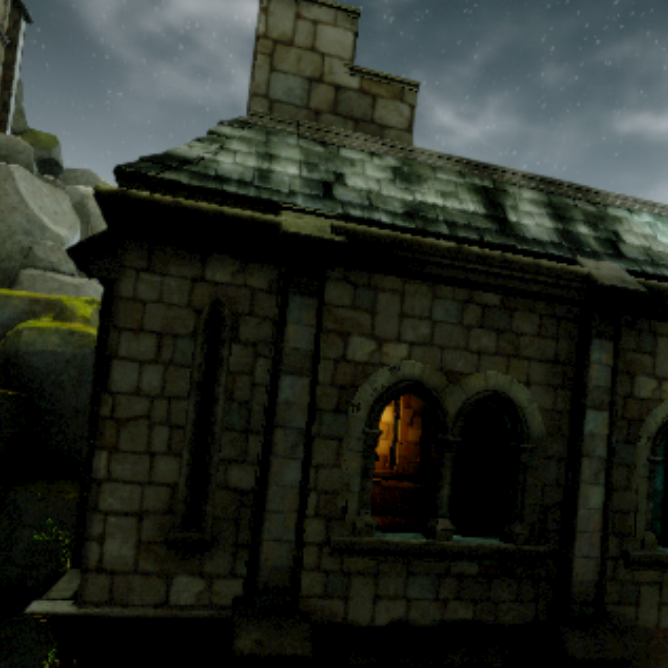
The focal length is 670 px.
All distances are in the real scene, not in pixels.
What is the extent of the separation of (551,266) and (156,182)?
4.52 m

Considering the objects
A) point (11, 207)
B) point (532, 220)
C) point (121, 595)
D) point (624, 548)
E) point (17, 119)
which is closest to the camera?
point (121, 595)

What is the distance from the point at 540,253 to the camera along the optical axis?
8722mm

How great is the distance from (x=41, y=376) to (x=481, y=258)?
15896mm

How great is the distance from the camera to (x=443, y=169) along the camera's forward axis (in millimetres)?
9429

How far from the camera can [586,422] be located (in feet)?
25.9

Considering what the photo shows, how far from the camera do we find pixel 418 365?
25.5 ft

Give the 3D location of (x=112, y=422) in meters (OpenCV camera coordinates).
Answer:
(-2.24, 0.95, 7.22)

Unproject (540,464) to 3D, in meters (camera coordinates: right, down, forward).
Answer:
(2.53, 1.60, 7.86)

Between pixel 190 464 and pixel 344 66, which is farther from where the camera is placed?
pixel 344 66

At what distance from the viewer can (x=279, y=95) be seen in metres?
9.55

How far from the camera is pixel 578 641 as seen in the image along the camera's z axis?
7202 mm

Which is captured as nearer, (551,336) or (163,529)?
(163,529)

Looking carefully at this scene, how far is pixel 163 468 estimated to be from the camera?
23.7ft

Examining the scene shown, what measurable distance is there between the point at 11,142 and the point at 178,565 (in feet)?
91.3

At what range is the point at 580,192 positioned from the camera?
994 centimetres

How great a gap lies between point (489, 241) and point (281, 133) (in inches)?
119

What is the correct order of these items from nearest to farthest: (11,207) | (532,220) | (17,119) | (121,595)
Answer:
(121,595), (532,220), (11,207), (17,119)

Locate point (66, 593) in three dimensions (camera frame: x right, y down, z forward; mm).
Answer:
(-2870, 2842, 7436)

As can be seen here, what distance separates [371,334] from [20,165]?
27.2 meters

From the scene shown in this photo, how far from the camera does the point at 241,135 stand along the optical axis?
29.0 feet

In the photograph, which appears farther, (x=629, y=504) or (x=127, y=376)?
(x=629, y=504)

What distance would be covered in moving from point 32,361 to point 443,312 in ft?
51.1
